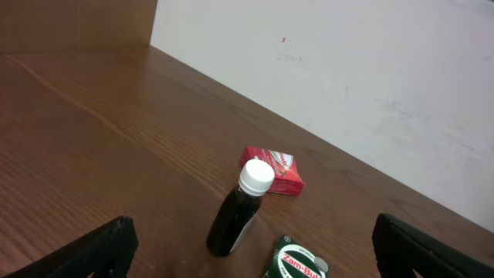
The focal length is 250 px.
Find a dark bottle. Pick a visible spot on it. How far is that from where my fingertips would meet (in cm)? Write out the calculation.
Where the fingertips would meet: pixel (246, 228), depth: about 9.5 cm
Dark bottle: pixel (241, 205), depth: about 22.9 cm
Forward = object depth - fingertip depth = 22.9 - 9.5 = 13.4 cm
Right of the fingertips: about -0.6 cm
Down from the fingertips: about 2.6 cm
Distance = sqrt(forward^2 + right^2 + down^2) = sqrt(13.4^2 + (-0.6)^2 + 2.6^2) = 13.7 cm
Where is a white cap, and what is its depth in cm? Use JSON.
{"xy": [256, 178], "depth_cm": 21.8}
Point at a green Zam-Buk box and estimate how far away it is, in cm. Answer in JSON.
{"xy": [296, 263], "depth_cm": 26.3}
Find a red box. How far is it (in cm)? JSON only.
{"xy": [289, 184], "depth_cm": 37.5}
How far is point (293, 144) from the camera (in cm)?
54.8
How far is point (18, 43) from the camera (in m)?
0.44
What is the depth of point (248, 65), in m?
0.63
